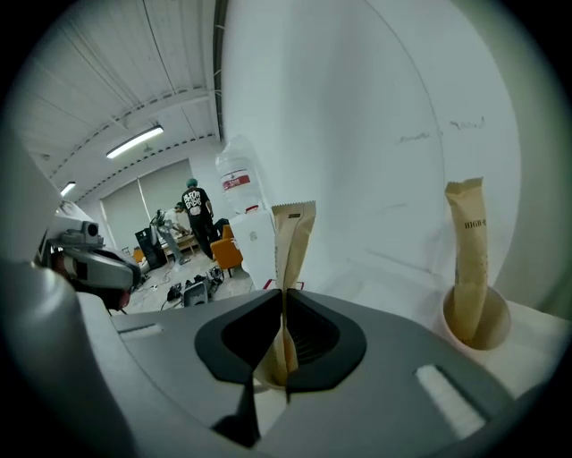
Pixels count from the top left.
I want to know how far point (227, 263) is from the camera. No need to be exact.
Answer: ~5 feet
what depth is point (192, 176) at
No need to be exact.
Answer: ~11 feet
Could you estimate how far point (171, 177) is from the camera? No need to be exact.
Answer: ~10 feet
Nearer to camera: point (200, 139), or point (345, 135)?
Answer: Point (345, 135)
